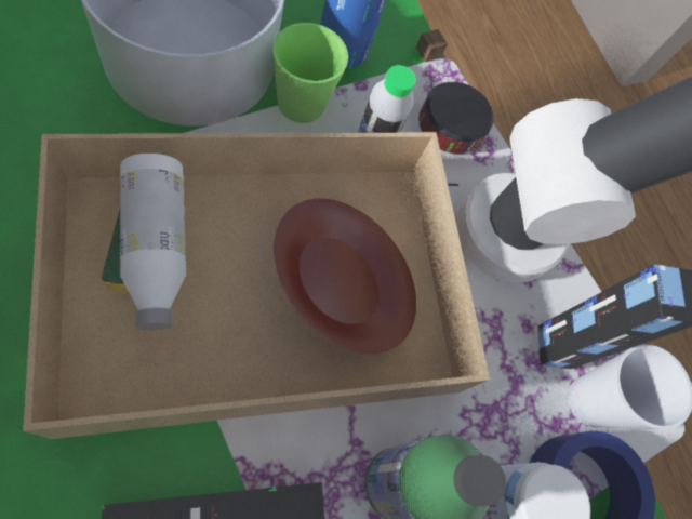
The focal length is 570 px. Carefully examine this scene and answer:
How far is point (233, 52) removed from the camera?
1.789 feet

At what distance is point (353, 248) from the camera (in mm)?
602

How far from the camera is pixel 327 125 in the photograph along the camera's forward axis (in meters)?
0.669

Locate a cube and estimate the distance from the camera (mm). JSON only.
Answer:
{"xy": [431, 45], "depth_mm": 713}

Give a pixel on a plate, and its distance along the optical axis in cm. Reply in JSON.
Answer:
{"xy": [345, 276], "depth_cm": 57.5}

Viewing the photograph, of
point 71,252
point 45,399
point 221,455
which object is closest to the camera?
point 45,399

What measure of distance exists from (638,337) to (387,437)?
24.3cm

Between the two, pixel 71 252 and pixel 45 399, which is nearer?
pixel 45 399

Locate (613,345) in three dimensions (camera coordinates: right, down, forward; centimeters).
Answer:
(24.2, 7.8, 51.7)

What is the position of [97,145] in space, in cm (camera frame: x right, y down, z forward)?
(-23.3, -10.7, 53.5)

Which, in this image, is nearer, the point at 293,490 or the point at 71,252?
the point at 293,490

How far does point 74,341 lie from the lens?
525mm

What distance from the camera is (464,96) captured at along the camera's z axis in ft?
2.229

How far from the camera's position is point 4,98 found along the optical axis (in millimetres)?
604

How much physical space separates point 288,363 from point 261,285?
8.4 cm

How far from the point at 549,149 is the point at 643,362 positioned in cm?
22.8

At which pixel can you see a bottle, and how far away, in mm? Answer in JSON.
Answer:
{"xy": [389, 103], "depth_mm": 592}

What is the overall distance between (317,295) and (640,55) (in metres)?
1.924

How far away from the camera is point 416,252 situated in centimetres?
62.6

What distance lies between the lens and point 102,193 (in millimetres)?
583
